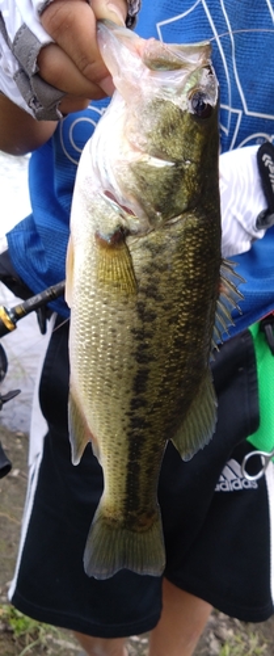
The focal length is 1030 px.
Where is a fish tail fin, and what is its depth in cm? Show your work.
Position in the image: (123, 549)
Edges: (85, 547), (164, 550)
Size in pixels = √((164 - 85)² + (550 - 547)²) = 79 px
Real size ≈ 5.3 cm
Depth = focal length × real size / size in pixels = 1030 × 5.3 / 79 = 69.1 cm
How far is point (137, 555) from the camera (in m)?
0.698
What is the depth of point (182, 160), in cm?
60.7
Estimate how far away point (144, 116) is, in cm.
59.0
